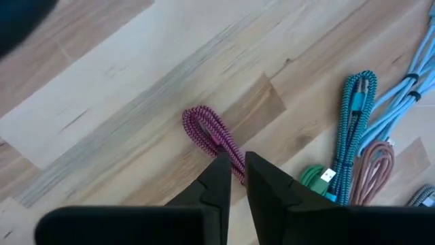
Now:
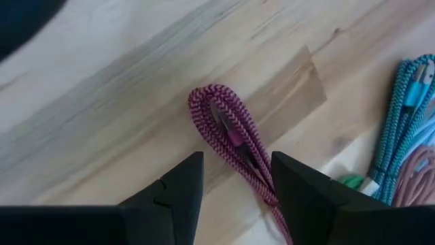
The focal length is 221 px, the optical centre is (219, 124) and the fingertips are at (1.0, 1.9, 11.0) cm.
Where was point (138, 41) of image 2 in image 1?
[151, 82]
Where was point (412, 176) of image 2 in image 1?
[370, 164]
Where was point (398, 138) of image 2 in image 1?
[350, 135]
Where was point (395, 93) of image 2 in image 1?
[343, 101]
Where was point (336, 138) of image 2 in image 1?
[298, 136]
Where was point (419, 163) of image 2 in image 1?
[373, 154]
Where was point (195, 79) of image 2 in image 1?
[187, 102]
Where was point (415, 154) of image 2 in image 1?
[370, 147]
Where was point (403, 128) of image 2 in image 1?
[353, 128]
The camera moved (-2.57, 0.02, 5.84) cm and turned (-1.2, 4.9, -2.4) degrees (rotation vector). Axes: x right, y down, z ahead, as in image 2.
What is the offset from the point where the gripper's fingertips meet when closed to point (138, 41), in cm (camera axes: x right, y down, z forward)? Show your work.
In image 1: (151, 82)
Lens distortion: small
Without the rotation = (151, 82) rotated by (1.2, -4.9, 2.4) degrees = (131, 72)
Shift in y = 72 - 41 = 31 px
Pixels from centre = 72 - 124 = -52 px
Depth = (focal length · move down - pixels from centre · move ahead) / shift = (221 · 0.02 - (-52) · 5.84) / 31 = (4.42 - (-303.68)) / 31 = 308.1 / 31 = 9.9 cm
Right of the camera = (x - centre x) · depth / focal length = (138 - 219) · 9.9 / 221 = -3.6 cm
Down from the camera = (y - centre y) · depth / focal length = (41 - 124) · 9.9 / 221 = -3.7 cm
Offset = (right, down, depth) - fingertips = (-3.6, -3.7, 9.9) - (1.0, 1.9, 11.0) = (-4.6, -5.6, -1.1) cm
Would the fingertips close on that exact spot? no
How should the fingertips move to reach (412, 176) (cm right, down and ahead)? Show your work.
In image 1: (370, 164)
Lens distortion: small
Without the rotation = (370, 164) rotated by (1.2, -4.9, 2.4) degrees = (342, 163)
Shift in x = 342 - 412 = -70 px
Pixels from centre = 342 - 219 = 123 px
Depth = (focal length · move right - pixels from centre · move ahead) / shift = (221 · (-2.57) - 123 · 5.84) / (-70) = (-567.97 - 718.32) / (-70) = -1286.29 / (-70) = 18.4 cm
Right of the camera ≈ 16.4 cm
Down from the camera ≈ 4.4 cm
Offset = (right, down, depth) - fingertips = (16.4, 4.4, 18.4) - (1.0, 1.9, 11.0) = (15.4, 2.5, 7.4) cm
Would the fingertips close on that exact spot? no
